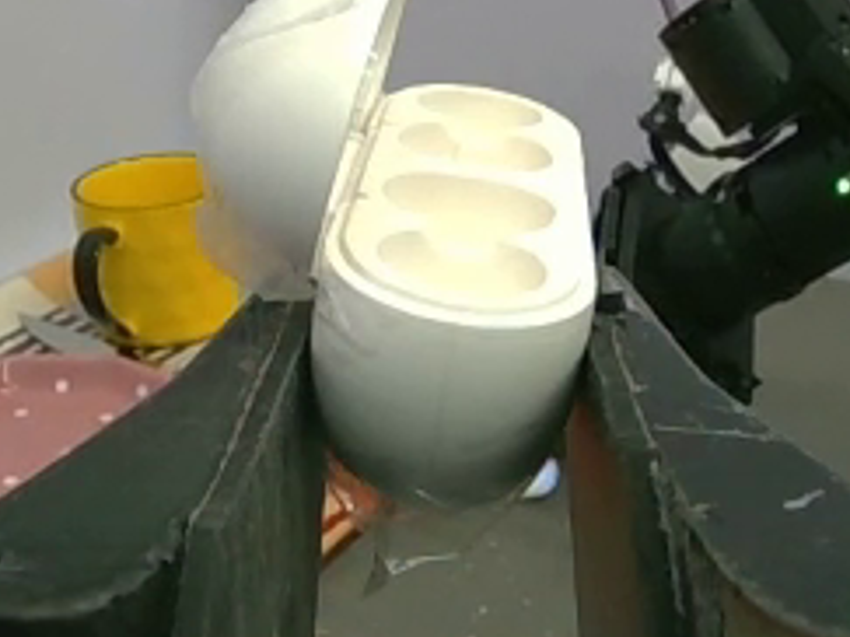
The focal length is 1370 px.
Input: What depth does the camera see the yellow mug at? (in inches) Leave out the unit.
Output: 29
